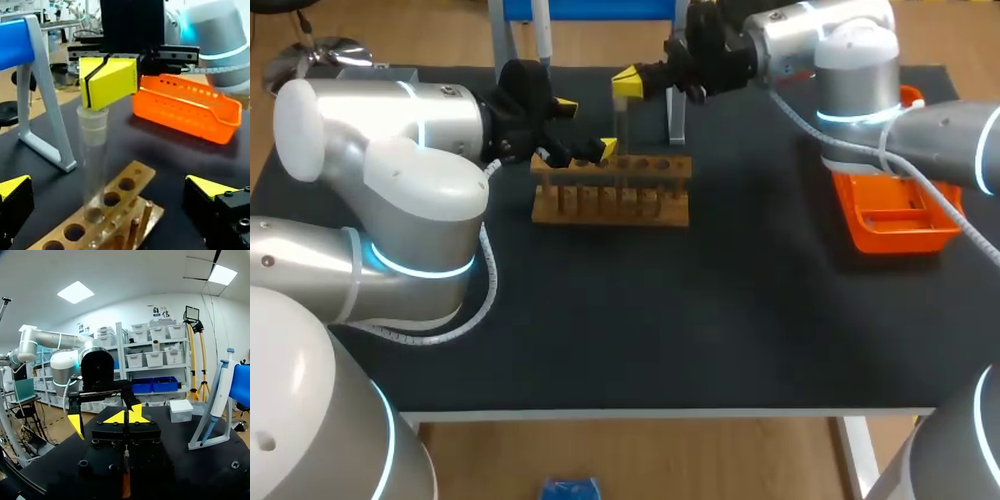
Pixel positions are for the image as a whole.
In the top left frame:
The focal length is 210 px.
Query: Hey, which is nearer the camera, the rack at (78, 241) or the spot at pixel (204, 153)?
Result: rack at (78, 241)
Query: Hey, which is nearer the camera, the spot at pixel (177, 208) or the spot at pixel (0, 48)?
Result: spot at pixel (0, 48)
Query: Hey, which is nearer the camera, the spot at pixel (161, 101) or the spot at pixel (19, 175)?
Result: spot at pixel (19, 175)
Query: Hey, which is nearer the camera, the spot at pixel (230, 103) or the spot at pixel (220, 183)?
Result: spot at pixel (220, 183)
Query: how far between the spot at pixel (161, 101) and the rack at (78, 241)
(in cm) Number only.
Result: 37.7
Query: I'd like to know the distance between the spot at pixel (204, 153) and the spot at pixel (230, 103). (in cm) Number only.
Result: 19.1
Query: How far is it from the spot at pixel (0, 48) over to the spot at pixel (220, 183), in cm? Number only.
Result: 44.0
